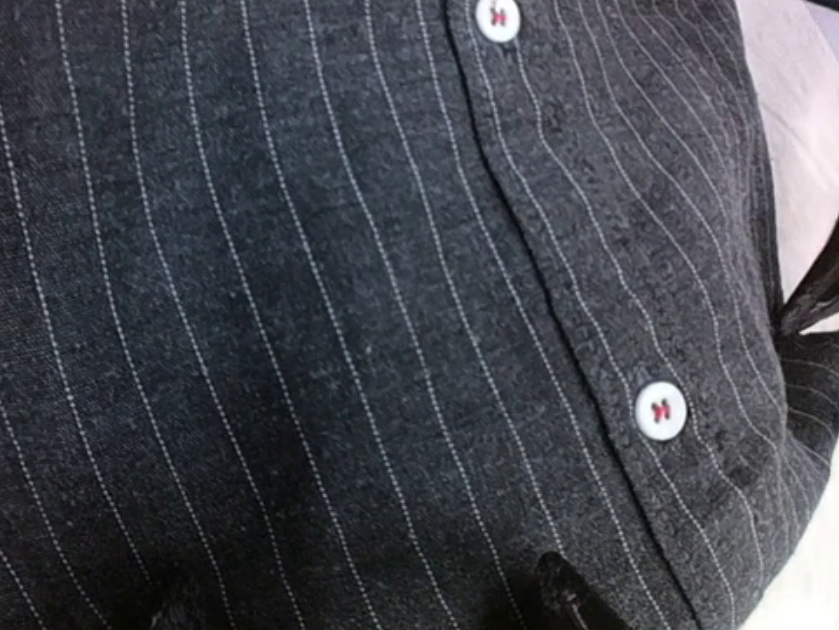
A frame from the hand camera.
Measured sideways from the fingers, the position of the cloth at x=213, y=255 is 28 millimeters left.
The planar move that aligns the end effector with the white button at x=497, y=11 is 35 millimeters right and 85 millimeters up.
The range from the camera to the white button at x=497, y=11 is 143 millimeters.
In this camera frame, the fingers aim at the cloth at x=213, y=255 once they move up.
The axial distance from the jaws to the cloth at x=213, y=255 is 41 millimeters.
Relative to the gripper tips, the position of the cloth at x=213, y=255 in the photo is higher.
